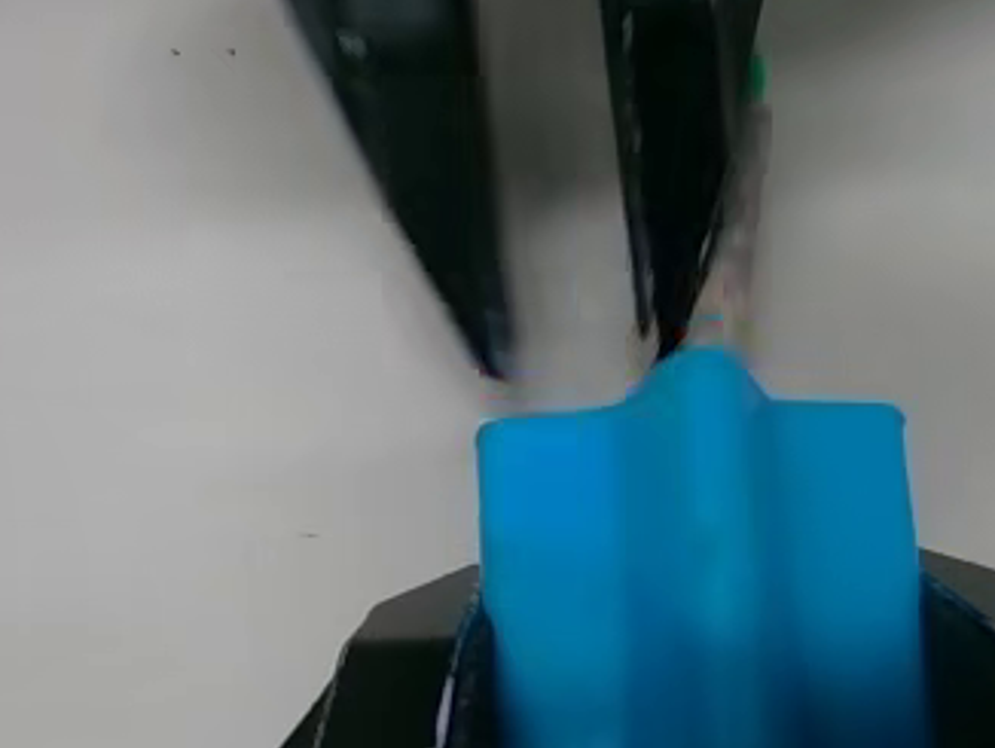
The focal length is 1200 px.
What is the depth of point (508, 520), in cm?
8.5
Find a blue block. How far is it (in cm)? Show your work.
Location: (703, 584)
Endpoints: (483, 595), (915, 568)
Span in pixels = sqrt((915 - 483)^2 + (595 - 568)^2) = 433 px
Physical span ≈ 3.0 cm
Distance from the camera = focal length * physical span / span in pixels = 1200 * 3.0 / 433 = 8.3 cm
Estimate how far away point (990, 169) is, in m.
0.116
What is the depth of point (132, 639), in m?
0.102
